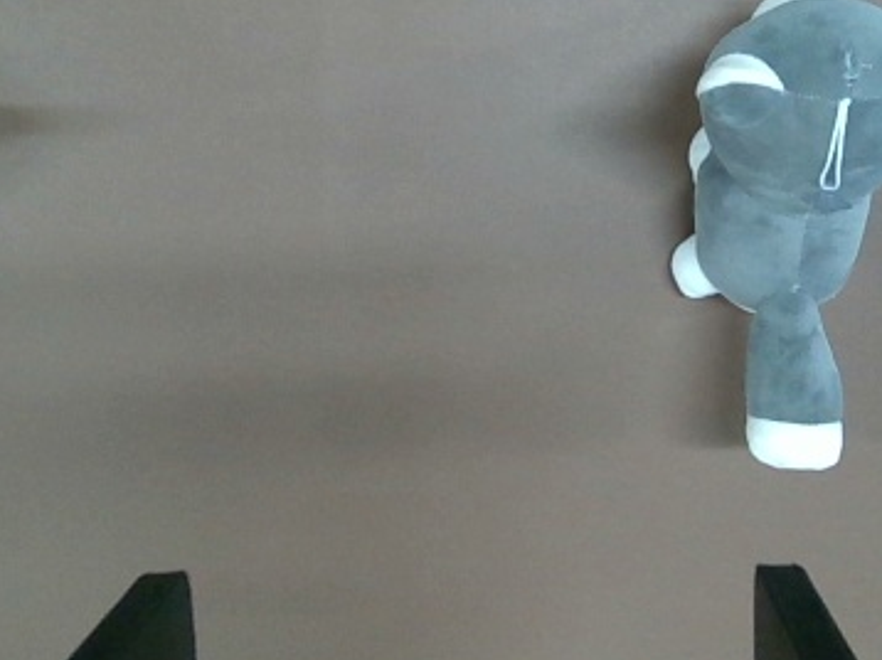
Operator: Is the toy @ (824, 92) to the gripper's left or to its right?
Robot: Right.
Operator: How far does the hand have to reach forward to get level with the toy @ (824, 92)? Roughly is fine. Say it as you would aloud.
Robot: Three hundred one millimetres.
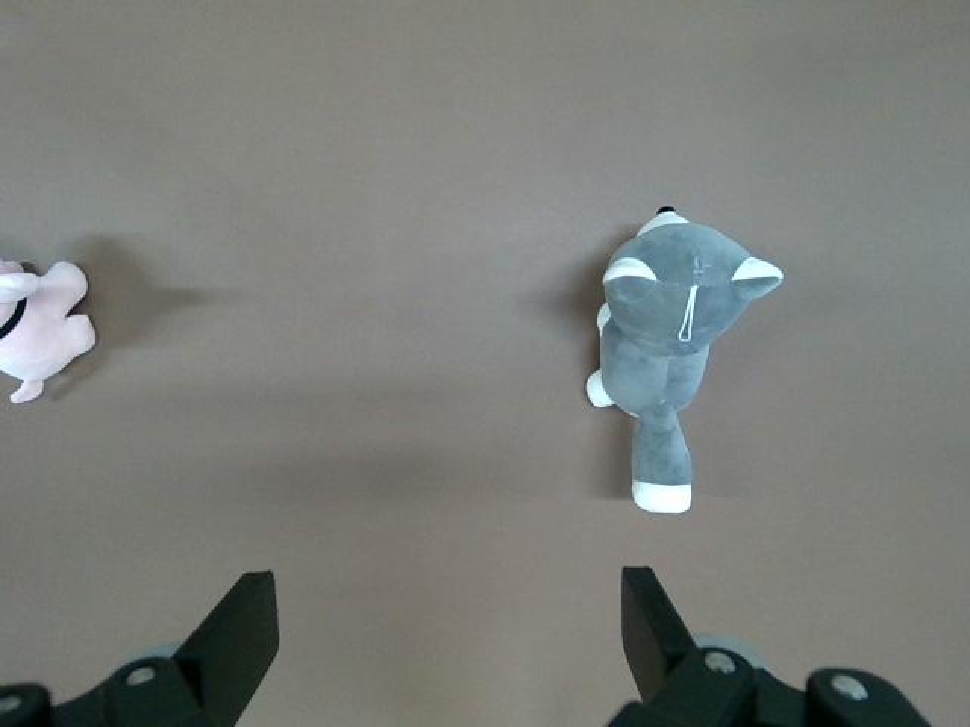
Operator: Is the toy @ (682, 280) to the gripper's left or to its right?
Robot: Right.
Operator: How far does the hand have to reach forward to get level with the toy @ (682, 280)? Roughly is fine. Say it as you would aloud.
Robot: Three hundred two millimetres.
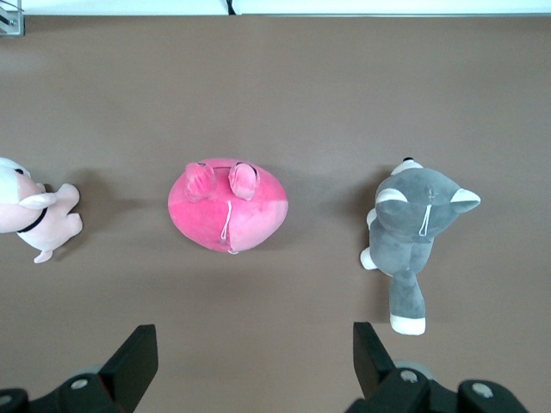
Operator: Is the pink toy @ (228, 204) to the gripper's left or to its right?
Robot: Left.
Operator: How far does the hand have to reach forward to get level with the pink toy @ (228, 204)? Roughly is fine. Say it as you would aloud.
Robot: Three hundred nine millimetres.
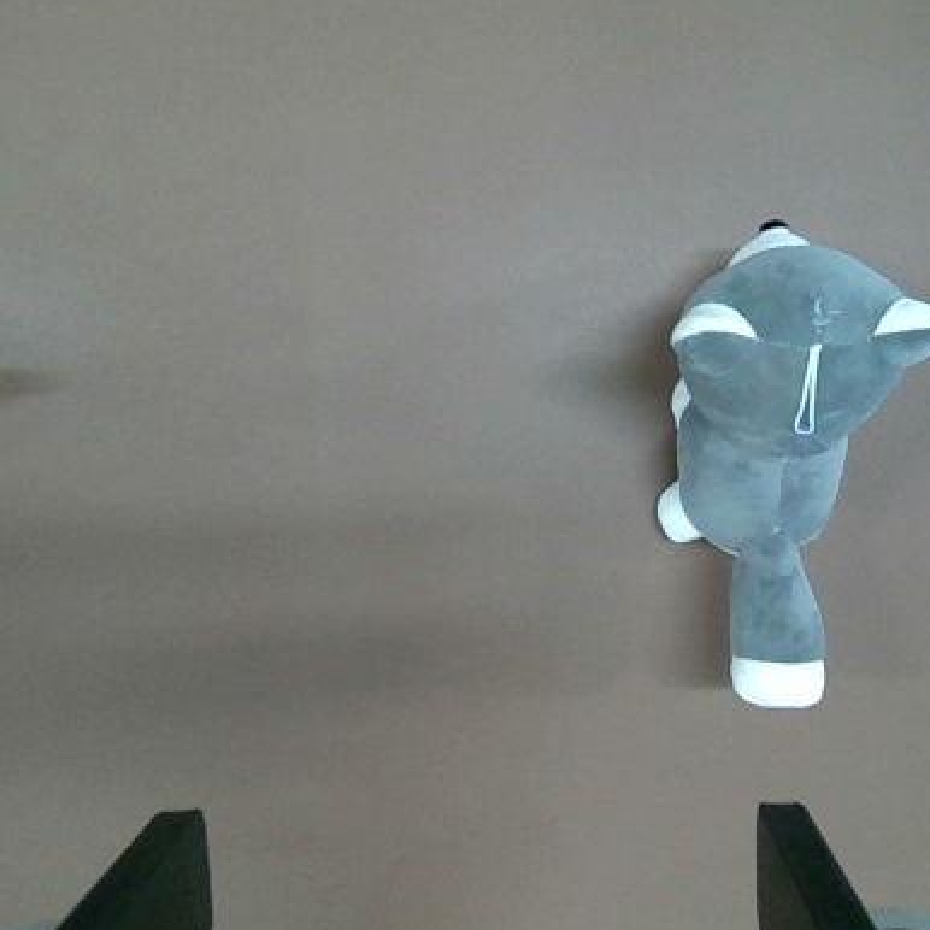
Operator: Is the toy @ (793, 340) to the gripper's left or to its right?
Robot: Right.
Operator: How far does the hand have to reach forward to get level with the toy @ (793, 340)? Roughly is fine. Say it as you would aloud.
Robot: Three hundred three millimetres.
